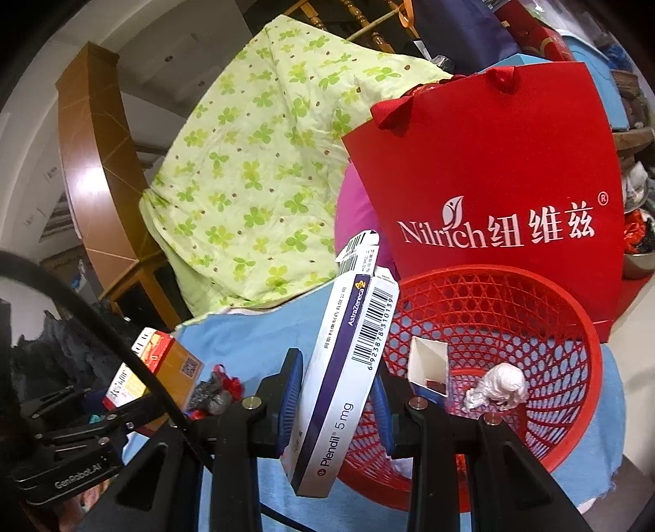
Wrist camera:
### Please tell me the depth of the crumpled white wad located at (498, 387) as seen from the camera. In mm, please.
It's about 188 mm away.

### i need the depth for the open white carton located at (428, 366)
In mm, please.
About 204 mm.

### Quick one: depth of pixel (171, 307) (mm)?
The depth is 1010 mm.

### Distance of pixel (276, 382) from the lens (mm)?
Roughly 93 mm from the viewpoint.

